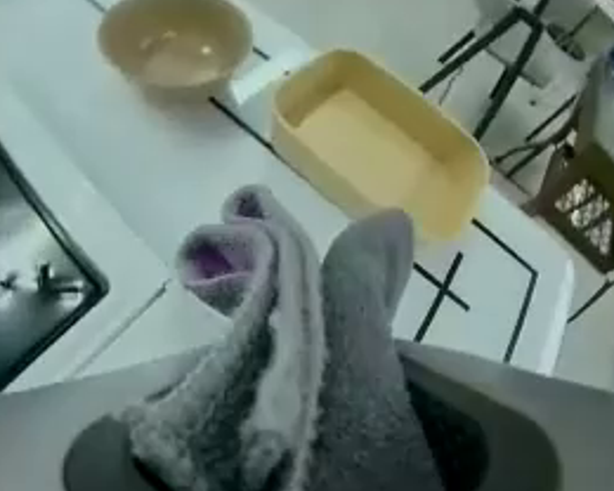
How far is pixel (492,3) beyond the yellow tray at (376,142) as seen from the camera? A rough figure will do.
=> 28 inches.
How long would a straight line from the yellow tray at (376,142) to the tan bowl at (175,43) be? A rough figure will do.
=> 8 inches.
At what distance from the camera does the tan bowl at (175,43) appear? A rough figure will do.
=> 10 inches.
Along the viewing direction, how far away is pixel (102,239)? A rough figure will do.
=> 5 inches.
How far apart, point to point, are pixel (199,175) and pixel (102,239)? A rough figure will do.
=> 5 inches.
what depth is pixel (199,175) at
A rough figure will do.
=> 10 inches.
